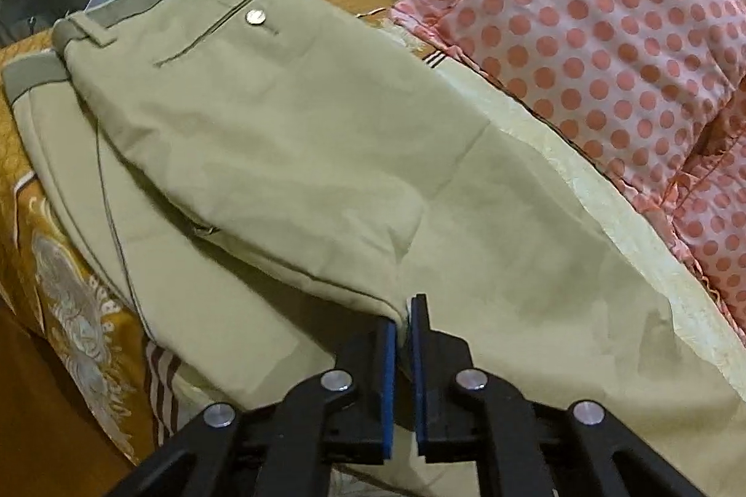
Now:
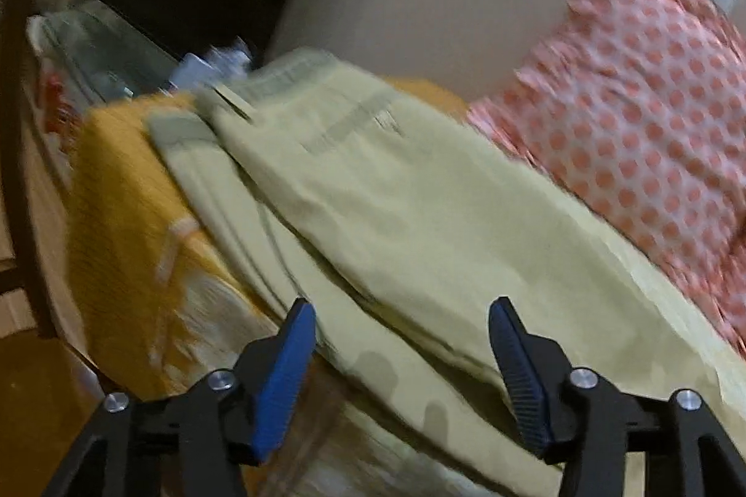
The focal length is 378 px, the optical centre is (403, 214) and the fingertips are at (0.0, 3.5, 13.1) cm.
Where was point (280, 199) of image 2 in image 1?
[115, 129]
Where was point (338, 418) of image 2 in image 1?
[173, 388]
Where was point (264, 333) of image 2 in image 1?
[88, 290]
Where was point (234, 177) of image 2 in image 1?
[75, 114]
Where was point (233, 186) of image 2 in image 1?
[69, 125]
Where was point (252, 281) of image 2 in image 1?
[71, 235]
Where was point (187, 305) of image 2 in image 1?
[40, 267]
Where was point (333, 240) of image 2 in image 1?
[164, 168]
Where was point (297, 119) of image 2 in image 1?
[156, 34]
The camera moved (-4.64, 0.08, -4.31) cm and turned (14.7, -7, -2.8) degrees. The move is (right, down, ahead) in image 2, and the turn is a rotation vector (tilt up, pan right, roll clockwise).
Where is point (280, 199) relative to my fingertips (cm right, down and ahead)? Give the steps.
Match in image 1: (115, 129)
Lens distortion: too large to triangulate
Estimated depth ≈ 19.4 cm
Right of the camera ≈ -6.5 cm
Down from the camera ≈ -0.8 cm
From the fingertips = (right, down, depth) - fingertips = (-6.5, -0.8, 19.4) - (0.0, 3.5, 13.1) = (-6.5, -4.3, 6.3) cm
Between the fingers? no
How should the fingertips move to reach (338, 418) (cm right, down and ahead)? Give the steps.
Match in image 1: (173, 388)
Lens distortion: too large to triangulate
Estimated depth ≈ 14.3 cm
Right of the camera ≈ -2.8 cm
Down from the camera ≈ 8.7 cm
From the fingertips = (right, down, depth) - fingertips = (-2.8, 8.7, 14.3) - (0.0, 3.5, 13.1) = (-2.8, 5.2, 1.2) cm
Between the fingers? no
